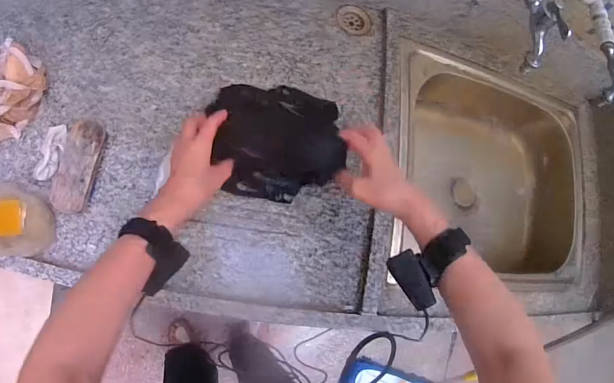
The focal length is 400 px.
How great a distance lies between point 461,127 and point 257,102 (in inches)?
23.47

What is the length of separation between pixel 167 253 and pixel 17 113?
0.352m

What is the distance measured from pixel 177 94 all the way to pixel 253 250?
0.887 feet

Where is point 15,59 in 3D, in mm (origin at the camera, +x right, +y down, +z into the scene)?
(-426, -193, 453)

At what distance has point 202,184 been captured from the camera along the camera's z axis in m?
0.449

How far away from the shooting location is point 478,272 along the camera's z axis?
0.373m

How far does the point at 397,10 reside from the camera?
2.409 ft

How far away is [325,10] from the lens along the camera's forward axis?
69.9cm

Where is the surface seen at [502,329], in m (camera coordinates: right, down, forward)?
(0.191, 0.134, 0.338)

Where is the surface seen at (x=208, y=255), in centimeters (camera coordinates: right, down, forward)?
(-14.3, 9.5, 57.1)

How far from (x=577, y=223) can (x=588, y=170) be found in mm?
186

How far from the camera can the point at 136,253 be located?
35.7cm

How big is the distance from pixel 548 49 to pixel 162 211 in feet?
2.948

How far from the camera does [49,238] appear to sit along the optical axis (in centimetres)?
48.1

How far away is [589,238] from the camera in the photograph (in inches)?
34.03

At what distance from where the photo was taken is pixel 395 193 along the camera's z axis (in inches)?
18.05

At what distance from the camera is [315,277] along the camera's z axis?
0.611m
